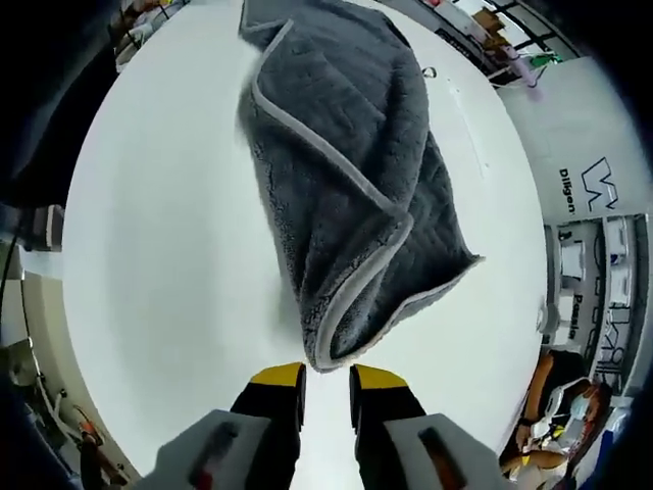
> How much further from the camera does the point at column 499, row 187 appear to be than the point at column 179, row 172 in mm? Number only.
191
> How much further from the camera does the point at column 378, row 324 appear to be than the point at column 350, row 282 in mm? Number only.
72
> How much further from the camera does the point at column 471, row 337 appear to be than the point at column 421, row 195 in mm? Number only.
54
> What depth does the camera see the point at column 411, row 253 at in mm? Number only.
198
